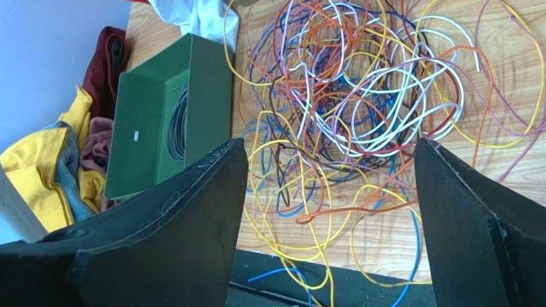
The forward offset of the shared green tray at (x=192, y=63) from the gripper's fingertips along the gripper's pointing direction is 28 centimeters.
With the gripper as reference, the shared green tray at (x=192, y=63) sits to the left.
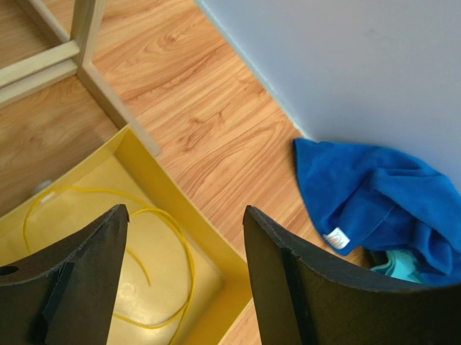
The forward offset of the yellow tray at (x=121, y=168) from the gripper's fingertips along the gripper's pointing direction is 14 centimeters.
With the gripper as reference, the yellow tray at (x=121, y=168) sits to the left.
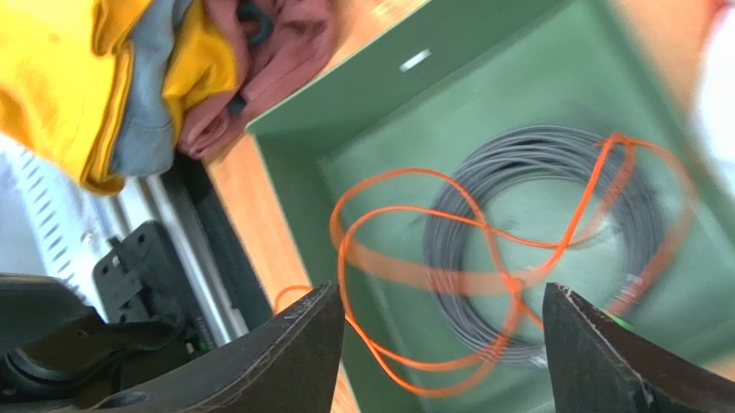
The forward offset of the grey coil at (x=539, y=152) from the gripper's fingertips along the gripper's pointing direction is 13 centimeters.
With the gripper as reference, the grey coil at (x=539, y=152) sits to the right.
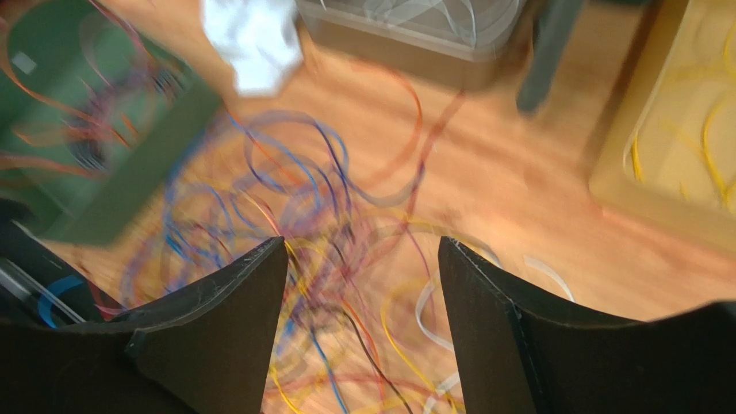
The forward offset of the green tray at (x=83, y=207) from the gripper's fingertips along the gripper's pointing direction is 10 centimeters.
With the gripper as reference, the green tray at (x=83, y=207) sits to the left.
